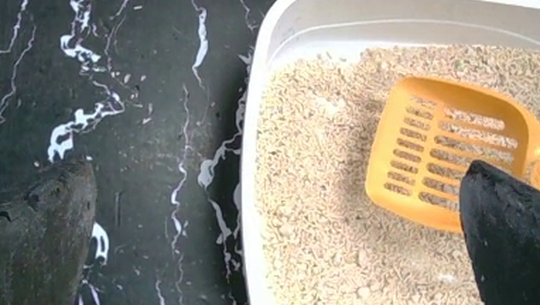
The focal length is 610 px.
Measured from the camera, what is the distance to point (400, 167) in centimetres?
44.8

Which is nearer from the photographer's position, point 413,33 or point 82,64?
point 82,64

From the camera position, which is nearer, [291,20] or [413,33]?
[291,20]

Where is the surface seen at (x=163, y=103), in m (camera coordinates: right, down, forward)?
(-0.079, -0.037, 0.459)

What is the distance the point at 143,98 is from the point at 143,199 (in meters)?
0.075

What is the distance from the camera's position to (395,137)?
449 mm

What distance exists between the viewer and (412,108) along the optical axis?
0.451 metres

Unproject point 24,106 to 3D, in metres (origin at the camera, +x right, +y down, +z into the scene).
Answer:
(-0.174, -0.033, 0.436)

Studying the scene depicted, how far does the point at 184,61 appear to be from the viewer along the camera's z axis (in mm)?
468

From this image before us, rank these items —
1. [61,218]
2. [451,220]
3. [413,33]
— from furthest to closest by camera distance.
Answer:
[413,33]
[451,220]
[61,218]

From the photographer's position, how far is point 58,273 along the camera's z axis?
0.128 metres

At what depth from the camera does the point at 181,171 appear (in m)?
0.456

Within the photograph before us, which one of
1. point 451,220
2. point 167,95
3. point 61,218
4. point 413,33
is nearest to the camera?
point 61,218

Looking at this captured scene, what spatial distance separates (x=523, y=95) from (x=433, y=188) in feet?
0.465

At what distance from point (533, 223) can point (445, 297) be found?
40.0 centimetres

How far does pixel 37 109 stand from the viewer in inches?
17.25

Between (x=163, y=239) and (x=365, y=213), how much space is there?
154 millimetres

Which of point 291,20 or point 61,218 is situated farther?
point 291,20

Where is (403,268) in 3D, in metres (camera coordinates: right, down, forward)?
(0.104, 0.089, 0.479)

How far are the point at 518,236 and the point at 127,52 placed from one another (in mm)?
388

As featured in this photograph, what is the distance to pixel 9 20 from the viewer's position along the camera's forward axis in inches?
17.35

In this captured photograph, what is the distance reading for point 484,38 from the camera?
0.507 m

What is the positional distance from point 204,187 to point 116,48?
0.123 meters
